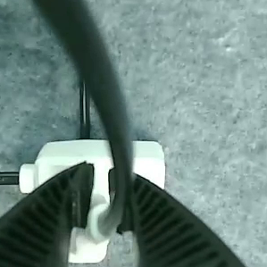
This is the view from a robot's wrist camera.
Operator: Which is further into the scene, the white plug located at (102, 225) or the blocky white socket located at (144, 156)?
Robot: blocky white socket
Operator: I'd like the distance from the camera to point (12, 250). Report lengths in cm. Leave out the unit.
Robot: 9.2
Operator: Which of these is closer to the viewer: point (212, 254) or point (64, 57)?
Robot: point (212, 254)
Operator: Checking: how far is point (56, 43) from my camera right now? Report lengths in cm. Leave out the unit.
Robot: 15.9
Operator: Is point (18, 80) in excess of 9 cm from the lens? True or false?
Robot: true
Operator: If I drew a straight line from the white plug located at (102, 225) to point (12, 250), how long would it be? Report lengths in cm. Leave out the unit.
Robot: 3.5
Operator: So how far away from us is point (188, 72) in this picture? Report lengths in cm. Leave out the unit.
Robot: 16.1
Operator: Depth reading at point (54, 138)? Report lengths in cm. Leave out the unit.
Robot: 16.7
